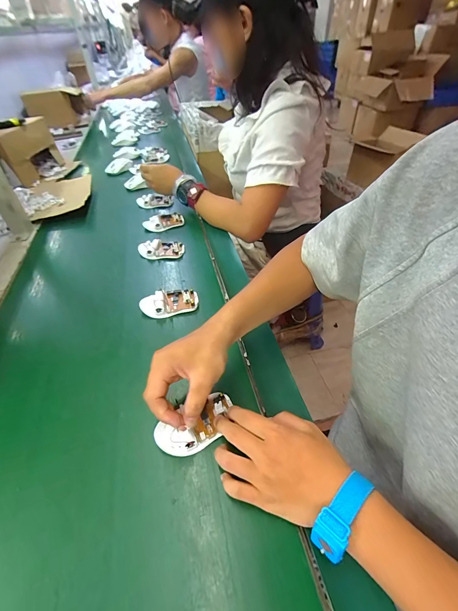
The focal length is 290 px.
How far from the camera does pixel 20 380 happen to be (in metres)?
0.465

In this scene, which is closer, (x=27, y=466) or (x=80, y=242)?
(x=27, y=466)

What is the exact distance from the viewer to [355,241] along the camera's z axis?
1.090 ft

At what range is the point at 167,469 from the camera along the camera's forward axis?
1.075 feet

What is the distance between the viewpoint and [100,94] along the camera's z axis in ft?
5.390

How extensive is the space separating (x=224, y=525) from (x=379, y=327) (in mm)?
260

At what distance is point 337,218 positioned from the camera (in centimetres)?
37.0

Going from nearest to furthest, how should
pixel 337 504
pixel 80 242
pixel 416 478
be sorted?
pixel 337 504 < pixel 416 478 < pixel 80 242

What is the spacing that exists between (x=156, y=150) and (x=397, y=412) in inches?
47.21

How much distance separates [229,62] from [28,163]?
690mm

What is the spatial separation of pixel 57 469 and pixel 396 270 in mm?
437

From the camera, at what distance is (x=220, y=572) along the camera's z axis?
0.262 m

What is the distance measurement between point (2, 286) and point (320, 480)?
644mm

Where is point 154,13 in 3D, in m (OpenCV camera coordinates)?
(-0.416, -1.633, 1.647)

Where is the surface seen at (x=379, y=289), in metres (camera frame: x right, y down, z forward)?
(0.157, -0.017, 0.307)

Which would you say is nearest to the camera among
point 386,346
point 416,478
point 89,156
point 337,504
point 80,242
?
point 337,504

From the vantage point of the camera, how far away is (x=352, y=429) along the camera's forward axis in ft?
1.456

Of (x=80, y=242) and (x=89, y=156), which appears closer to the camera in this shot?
(x=80, y=242)

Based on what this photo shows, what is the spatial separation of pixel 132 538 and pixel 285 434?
0.593 ft

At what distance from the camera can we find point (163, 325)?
1.622 ft

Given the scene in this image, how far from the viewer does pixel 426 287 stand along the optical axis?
0.245m

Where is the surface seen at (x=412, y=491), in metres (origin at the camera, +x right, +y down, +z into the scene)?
(0.183, 0.186, 0.294)
